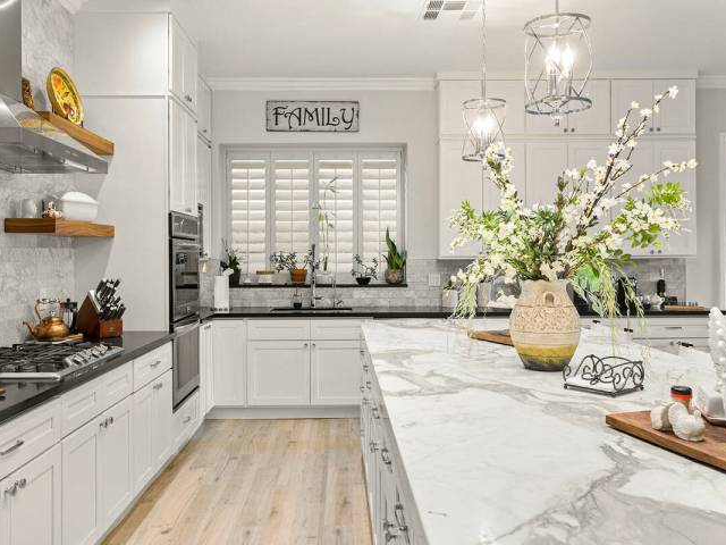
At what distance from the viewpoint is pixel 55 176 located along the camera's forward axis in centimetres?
339

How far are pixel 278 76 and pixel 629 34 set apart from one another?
279 cm

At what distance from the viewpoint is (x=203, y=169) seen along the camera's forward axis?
15.9 ft

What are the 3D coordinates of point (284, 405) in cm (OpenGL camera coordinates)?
(-64, -108, -469)

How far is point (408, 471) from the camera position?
108 centimetres

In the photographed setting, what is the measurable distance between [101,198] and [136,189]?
0.23 metres

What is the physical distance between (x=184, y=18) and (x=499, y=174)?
2803mm

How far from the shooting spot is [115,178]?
3.64 metres

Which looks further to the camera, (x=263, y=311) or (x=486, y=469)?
(x=263, y=311)

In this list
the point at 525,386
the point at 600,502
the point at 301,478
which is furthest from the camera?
the point at 301,478

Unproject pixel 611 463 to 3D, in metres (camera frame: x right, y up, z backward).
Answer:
(0.47, -0.36, -1.11)

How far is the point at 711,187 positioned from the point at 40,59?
5.41 m

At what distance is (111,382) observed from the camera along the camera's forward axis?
260cm

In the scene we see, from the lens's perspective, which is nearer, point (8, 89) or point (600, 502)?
point (600, 502)

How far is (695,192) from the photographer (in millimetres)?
5153

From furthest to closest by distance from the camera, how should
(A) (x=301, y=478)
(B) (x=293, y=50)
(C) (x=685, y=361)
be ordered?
(B) (x=293, y=50) > (A) (x=301, y=478) > (C) (x=685, y=361)

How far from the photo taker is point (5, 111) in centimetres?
220

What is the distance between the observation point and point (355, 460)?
382cm

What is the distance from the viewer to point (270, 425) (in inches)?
183

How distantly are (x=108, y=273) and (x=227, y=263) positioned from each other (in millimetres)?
1675

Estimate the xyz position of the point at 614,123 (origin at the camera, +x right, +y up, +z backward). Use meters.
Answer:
(2.15, 1.28, -5.00)

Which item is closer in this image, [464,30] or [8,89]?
[8,89]

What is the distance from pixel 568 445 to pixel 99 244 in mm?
3227
